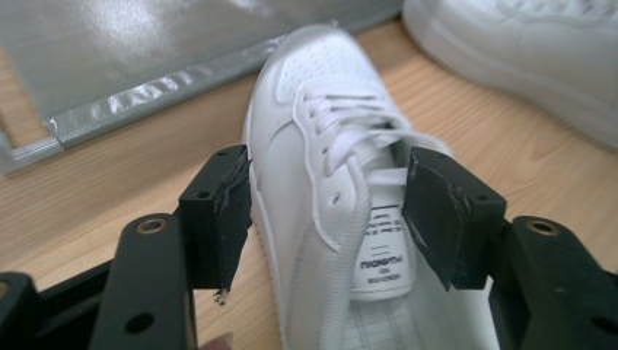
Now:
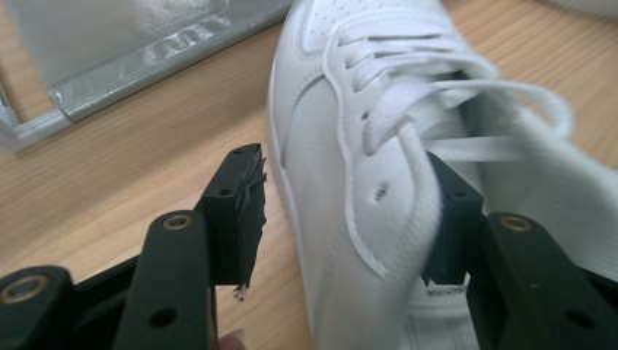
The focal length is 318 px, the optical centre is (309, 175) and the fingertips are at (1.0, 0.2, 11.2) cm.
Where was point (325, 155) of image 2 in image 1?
[294, 179]
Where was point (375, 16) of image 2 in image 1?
[330, 80]
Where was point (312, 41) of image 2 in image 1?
[283, 94]
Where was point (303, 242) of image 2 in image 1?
[275, 247]
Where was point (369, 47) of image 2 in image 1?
[326, 103]
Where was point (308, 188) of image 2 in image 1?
[280, 204]
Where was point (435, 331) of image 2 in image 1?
[376, 316]
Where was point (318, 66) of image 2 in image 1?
[288, 114]
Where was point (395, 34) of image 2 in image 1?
[344, 94]
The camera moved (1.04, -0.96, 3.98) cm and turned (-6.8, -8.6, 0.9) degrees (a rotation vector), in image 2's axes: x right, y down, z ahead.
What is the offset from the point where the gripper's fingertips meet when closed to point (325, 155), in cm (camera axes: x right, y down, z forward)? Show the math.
Match in image 1: (294, 179)
Lens distortion: small
With the camera's turn undone = (294, 179) rotated by (6.8, 8.6, -0.9) degrees = (342, 141)
Disparity in x = 342 - 325 = 17 px
Pixels from centre = 342 - 309 = 33 px
Depth = (focal length * move right - pixels from centre * move ahead) / disparity = (318 * 1.04 - 33 * 3.98) / 17 = (330.72 - 131.34) / 17 = 199.38 / 17 = 11.7 cm
Right of the camera = (x - centre x) * depth / focal length = (325 - 309) * 11.7 / 318 = 0.6 cm
Down from the camera = (y - centre y) * depth / focal length = (155 - 175) * 11.7 / 318 = -0.7 cm
Offset = (right, down, depth) - fingertips = (0.6, -0.7, 11.7) - (1.0, 0.2, 11.2) = (-0.4, -0.9, 0.5) cm
Between the fingers? maybe
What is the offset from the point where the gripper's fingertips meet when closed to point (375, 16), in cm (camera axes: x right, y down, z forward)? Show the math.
Match in image 1: (330, 80)
Lens distortion: small
With the camera's turn undone = (330, 80) rotated by (6.8, 8.6, -0.9) degrees = (379, 34)
Disparity in y = 34 - 16 = 18 px
Pixels from centre = 34 - 175 = -141 px
Depth = (focal length * move down - pixels from centre * move ahead) / disparity = (318 * (-0.96) - (-141) * 3.98) / 18 = (-305.28 - (-561.18)) / 18 = 255.9 / 18 = 14.2 cm
Right of the camera = (x - centre x) * depth / focal length = (375 - 309) * 14.2 / 318 = 2.9 cm
Down from the camera = (y - centre y) * depth / focal length = (16 - 175) * 14.2 / 318 = -7.1 cm
Offset = (right, down, depth) - fingertips = (2.9, -7.1, 14.2) - (1.0, 0.2, 11.2) = (1.9, -7.3, 3.0) cm
Between the fingers? no
